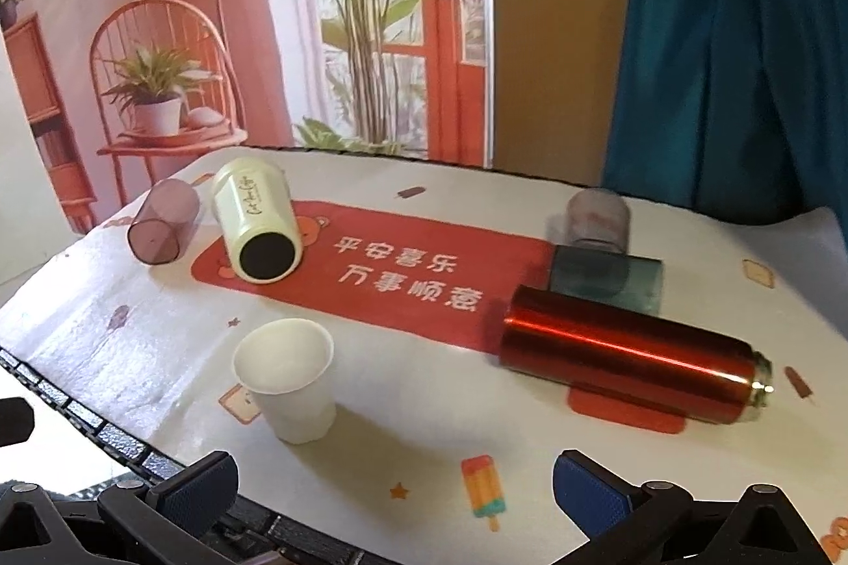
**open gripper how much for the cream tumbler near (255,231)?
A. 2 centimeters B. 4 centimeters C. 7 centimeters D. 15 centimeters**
C

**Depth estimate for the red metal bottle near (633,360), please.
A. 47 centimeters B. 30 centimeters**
B

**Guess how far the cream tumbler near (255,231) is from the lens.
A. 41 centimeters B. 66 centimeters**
A

